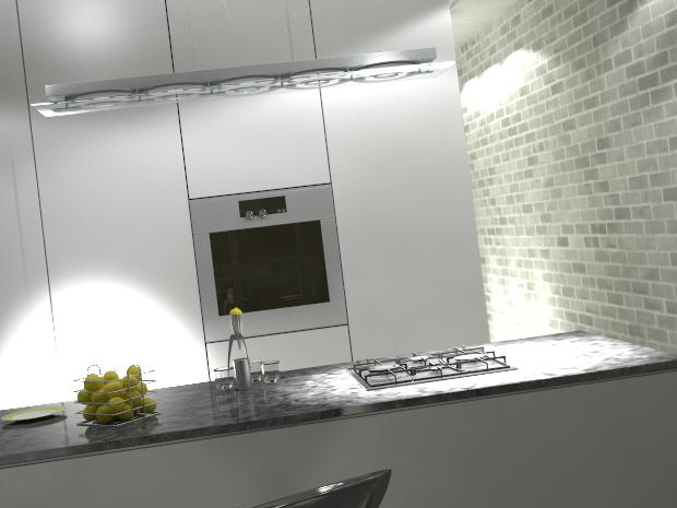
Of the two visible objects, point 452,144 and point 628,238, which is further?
point 628,238

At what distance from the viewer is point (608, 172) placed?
5868 mm

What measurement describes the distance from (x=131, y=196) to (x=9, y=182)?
574mm

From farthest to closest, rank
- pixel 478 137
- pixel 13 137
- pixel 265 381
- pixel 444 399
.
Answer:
pixel 478 137
pixel 13 137
pixel 265 381
pixel 444 399

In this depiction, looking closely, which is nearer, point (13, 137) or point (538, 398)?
point (538, 398)

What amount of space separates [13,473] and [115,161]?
2162 mm

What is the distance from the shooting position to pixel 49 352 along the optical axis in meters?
4.61

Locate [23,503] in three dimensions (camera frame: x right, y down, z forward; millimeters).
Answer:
(-887, 700, 2757)

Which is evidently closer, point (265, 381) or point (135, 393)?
point (135, 393)

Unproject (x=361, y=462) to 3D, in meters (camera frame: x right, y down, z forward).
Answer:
(0.07, 0.61, 2.87)

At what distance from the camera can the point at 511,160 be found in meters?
7.72

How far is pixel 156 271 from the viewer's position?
466 cm

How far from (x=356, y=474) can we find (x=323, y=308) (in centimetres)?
193

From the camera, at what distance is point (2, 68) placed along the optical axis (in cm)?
456

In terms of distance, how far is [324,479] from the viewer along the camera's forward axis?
2.86 m

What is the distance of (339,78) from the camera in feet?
11.4

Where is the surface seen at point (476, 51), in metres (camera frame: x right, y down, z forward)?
(1.19, -1.74, 8.29)

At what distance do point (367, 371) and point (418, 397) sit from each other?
0.54 meters

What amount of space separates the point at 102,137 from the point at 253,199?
79 cm

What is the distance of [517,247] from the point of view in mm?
7884

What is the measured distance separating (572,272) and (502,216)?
5.05 ft

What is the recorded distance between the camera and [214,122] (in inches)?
185

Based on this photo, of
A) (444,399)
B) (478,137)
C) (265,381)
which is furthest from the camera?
(478,137)
